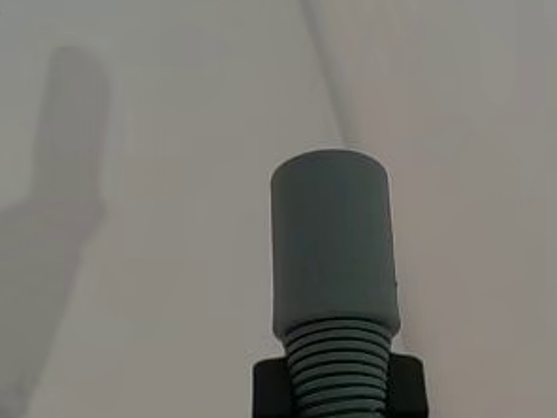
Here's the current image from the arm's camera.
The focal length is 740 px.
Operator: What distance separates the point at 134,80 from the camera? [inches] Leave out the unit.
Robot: 11.6
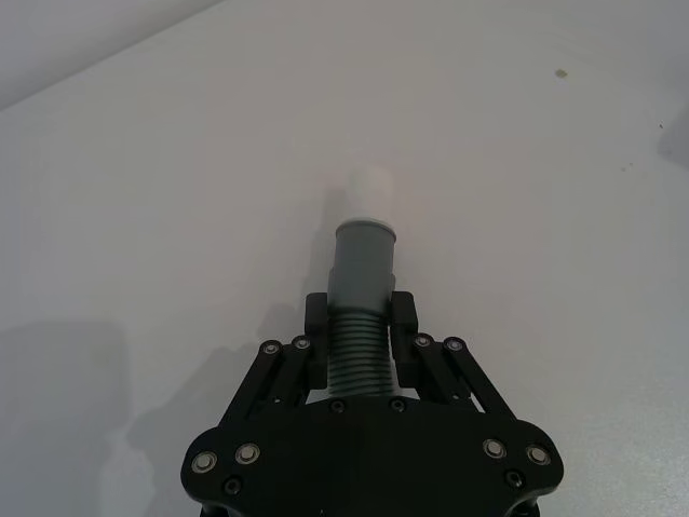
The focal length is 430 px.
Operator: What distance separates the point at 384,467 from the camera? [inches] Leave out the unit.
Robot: 3.5
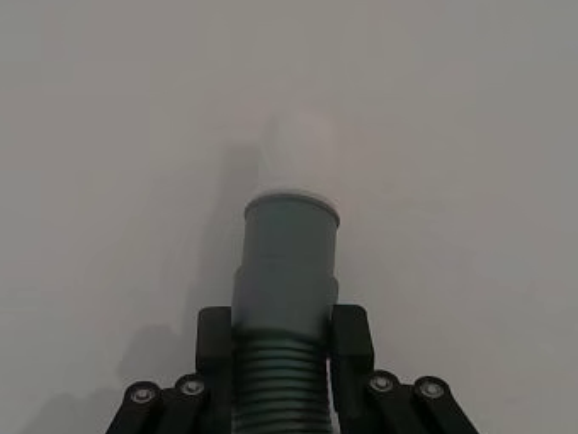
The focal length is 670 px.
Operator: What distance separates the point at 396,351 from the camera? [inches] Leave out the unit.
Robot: 6.8
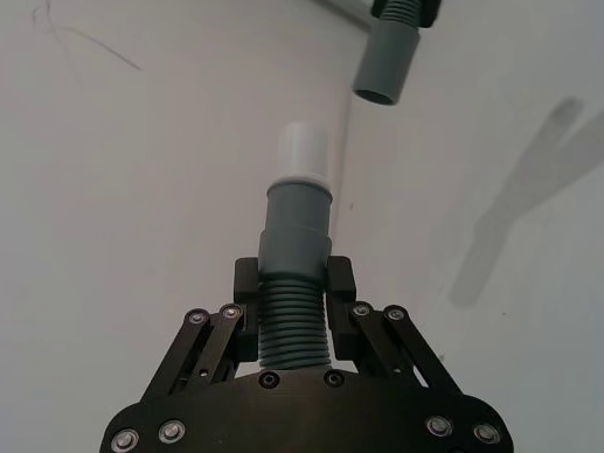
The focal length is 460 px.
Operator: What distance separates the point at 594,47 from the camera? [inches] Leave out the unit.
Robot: 14.4
